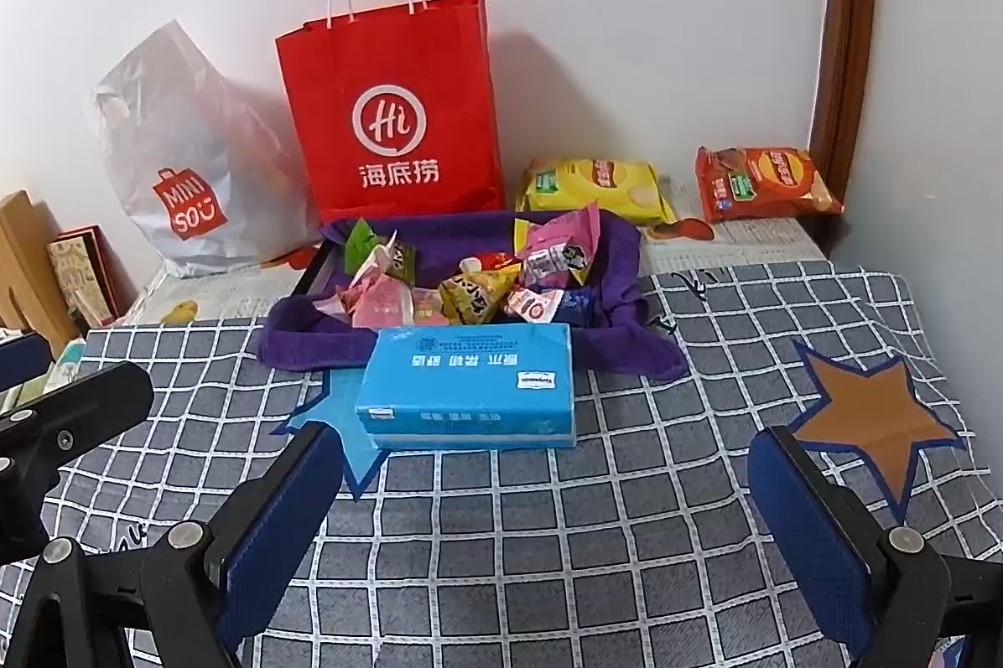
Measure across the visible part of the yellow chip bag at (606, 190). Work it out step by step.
True span ≈ 17.7 cm
Endpoints: (522, 184), (662, 195)
Span in pixels = √((662 - 522)² + (195 - 184)²) = 140 px
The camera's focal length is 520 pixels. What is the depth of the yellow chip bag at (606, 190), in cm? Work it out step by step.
Depth = focal length · true span / span in pixels = 520 · 17.7 / 140 = 65.7 cm
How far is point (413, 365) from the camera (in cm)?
38.1
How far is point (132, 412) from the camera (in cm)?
9.8
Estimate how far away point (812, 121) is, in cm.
69.8
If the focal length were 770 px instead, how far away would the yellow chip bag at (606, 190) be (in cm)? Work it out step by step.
Depth = focal length · true span / span in pixels = 770 · 17.7 / 140 = 97.3 cm
